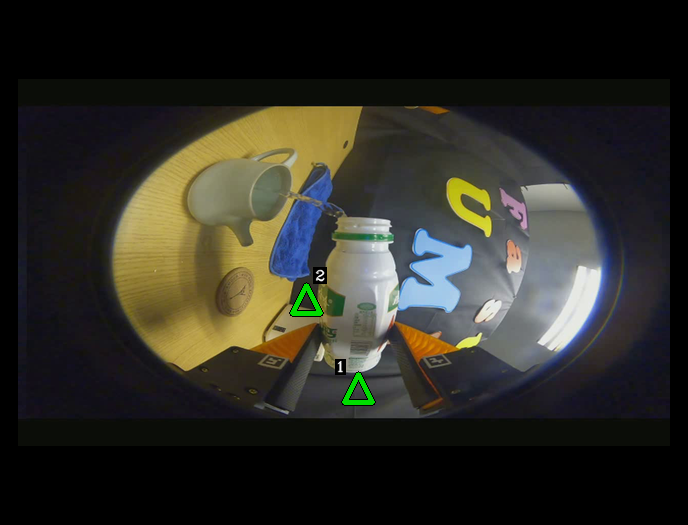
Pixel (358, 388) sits 54 cm from the camera.
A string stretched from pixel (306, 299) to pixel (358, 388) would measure 57 cm.
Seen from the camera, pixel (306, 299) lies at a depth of 52 cm.
